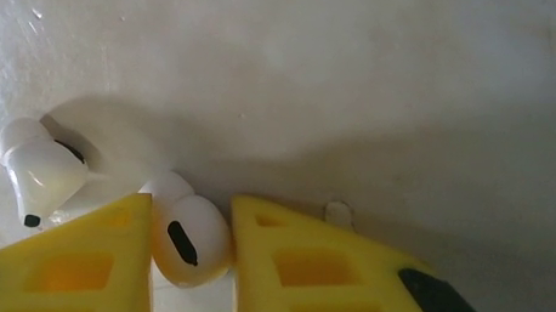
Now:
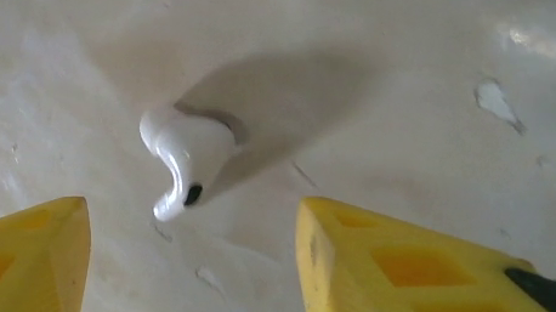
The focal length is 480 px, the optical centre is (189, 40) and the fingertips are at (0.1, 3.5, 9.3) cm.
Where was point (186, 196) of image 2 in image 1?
[24, 219]
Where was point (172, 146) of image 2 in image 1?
[18, 171]
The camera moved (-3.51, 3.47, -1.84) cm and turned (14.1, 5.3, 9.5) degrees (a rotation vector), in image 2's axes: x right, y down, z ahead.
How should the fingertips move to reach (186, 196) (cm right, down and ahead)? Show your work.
Match in image 1: (24, 219)
Lens distortion: small
With the camera's turn undone = (24, 219) rotated by (-14.1, -5.3, -9.5) degrees = (-7, 416)
Shift in y = 416 - 196 = 220 px
Pixels from centre = 416 - 40 = 376 px
Depth = (focal length * move down - pixels from centre * move ahead) / shift = (480 * 3.47 - 376 * (-1.84)) / 220 = (1665.6 - (-691.84)) / 220 = 2357.44 / 220 = 10.7 cm
Right of the camera = (x - centre x) * depth / focal length = (186 - 189) * 10.7 / 480 = -0.1 cm
Down from the camera = (y - centre y) * depth / focal length = (196 - 40) * 10.7 / 480 = 3.5 cm
From the fingertips = (right, down, depth) - fingertips = (-0.1, 3.5, 10.7) - (0.1, 3.5, 9.3) = (-0.2, 0.0, 1.4) cm
Between the fingers? maybe
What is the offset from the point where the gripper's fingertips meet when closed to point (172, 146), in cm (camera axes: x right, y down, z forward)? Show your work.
Match in image 1: (18, 171)
Lens distortion: small
With the camera's turn undone = (18, 171) rotated by (-14.1, -5.3, -9.5) degrees = (-19, 355)
Shift in y = 355 - 146 = 209 px
Pixels from centre = 355 - 40 = 315 px
Depth = (focal length * move down - pixels from centre * move ahead) / shift = (480 * 3.47 - 315 * (-1.84)) / 209 = (1665.6 - (-579.6)) / 209 = 2245.2 / 209 = 10.7 cm
Right of the camera = (x - centre x) * depth / focal length = (172 - 189) * 10.7 / 480 = -0.4 cm
Down from the camera = (y - centre y) * depth / focal length = (146 - 40) * 10.7 / 480 = 2.4 cm
From the fingertips = (right, down, depth) - fingertips = (-0.4, 2.4, 10.7) - (0.1, 3.5, 9.3) = (-0.5, -1.1, 1.4) cm
Between the fingers? no
